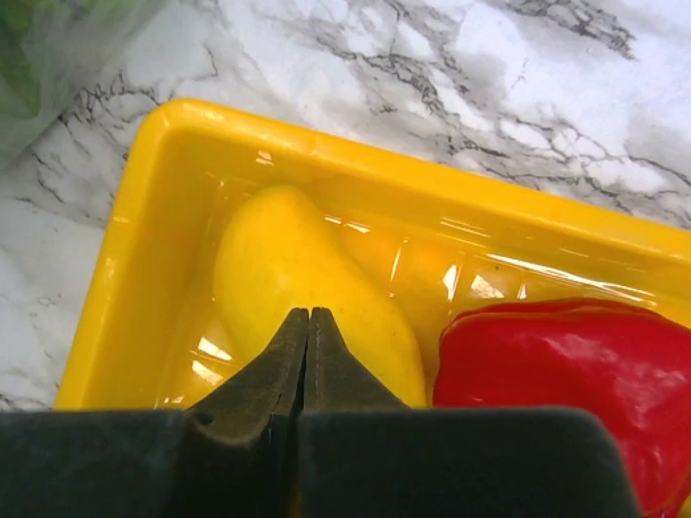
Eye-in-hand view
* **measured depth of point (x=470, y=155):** 238 millimetres
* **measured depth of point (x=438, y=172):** 177 millimetres
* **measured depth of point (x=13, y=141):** 231 millimetres
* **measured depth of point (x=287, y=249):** 189 millimetres
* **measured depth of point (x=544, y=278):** 231 millimetres
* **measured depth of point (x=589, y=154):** 236 millimetres
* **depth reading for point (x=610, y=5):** 240 millimetres
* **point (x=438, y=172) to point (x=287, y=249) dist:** 60 millimetres
